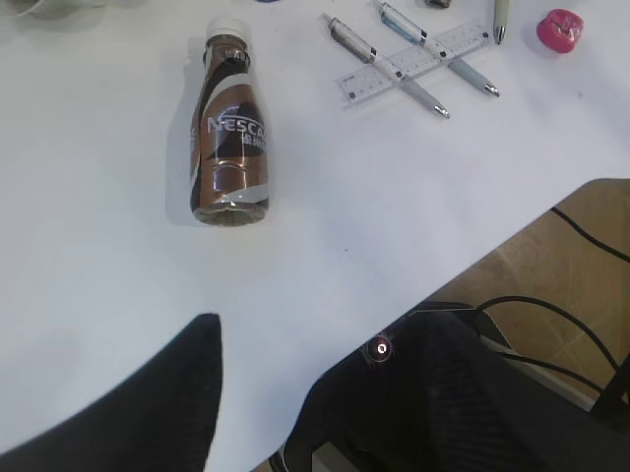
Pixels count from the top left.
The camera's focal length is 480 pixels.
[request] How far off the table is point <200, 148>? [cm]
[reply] ~4.8cm.
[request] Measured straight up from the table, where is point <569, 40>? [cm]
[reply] ~1.6cm.
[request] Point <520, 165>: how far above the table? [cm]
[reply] ~0.0cm.
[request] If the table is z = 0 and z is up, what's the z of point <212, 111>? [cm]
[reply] ~5.3cm.
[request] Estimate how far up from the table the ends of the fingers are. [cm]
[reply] ~26.4cm.
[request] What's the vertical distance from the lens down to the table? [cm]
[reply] ~38.6cm.
